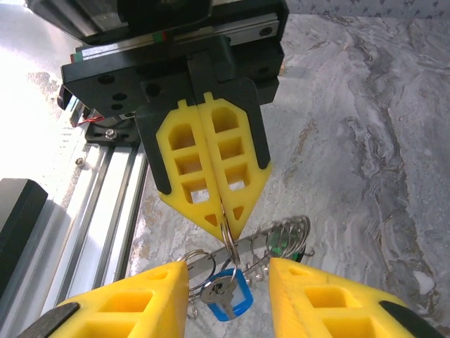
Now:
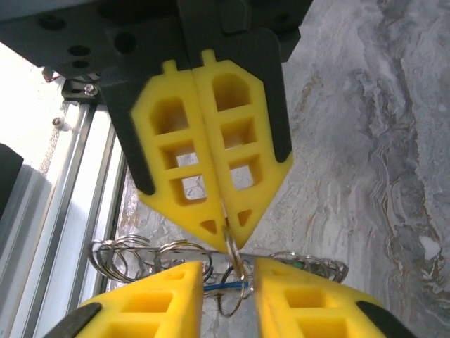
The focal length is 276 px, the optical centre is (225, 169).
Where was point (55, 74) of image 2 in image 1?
[81, 120]
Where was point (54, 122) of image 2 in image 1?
[77, 162]
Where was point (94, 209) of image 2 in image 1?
[108, 242]
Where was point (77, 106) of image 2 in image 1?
[98, 148]
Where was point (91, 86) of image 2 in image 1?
[112, 131]
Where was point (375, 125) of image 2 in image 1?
[366, 167]
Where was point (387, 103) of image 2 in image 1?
[376, 147]
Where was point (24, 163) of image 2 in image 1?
[48, 198]
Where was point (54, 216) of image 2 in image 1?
[72, 247]
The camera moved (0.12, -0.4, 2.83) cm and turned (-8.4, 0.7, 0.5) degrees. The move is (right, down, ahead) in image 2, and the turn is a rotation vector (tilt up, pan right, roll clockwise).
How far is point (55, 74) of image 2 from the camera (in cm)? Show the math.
Match in image 1: (81, 120)
Lens distortion: small
With the camera's turn undone = (81, 120) rotated by (8.4, -0.7, -0.5) degrees = (70, 78)
Parallax in x = 70 - 55 = 15 px
Pixels from centre = 70 - 225 = -155 px
Depth = (focal length · move right - pixels from centre · move ahead) / parallax = (276 · 0.12 - (-155) · 2.83) / 15 = (33.12 - (-438.65)) / 15 = 471.77 / 15 = 31.5 cm
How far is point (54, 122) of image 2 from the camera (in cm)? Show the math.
Match in image 1: (77, 162)
Lens distortion: small
With the camera's turn undone = (77, 162) rotated by (8.4, -0.7, -0.5) degrees = (70, 122)
Parallax in x = 70 - 54 = 16 px
Pixels from centre = 70 - 225 = -155 px
Depth = (focal length · move right - pixels from centre · move ahead) / parallax = (276 · 0.12 - (-155) · 2.83) / 16 = (33.12 - (-438.65)) / 16 = 471.77 / 16 = 29.5 cm
